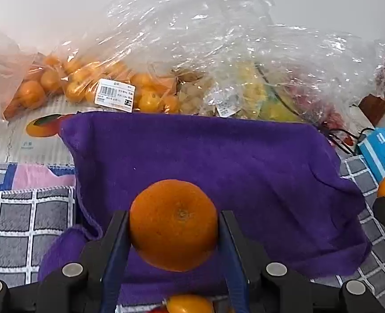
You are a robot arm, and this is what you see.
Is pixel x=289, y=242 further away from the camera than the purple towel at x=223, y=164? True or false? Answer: false
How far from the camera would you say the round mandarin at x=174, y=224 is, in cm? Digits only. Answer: 10.5
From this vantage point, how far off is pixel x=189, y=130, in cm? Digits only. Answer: 35.0
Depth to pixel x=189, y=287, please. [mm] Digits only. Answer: 214
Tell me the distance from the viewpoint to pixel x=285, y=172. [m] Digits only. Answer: 0.370
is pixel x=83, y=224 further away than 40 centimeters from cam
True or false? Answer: false
